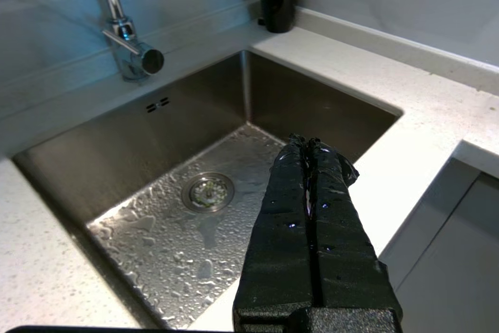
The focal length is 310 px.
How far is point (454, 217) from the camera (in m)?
0.603
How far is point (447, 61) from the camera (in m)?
0.604
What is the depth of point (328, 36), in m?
0.742
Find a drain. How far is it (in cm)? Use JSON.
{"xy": [207, 195], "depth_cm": 67.5}
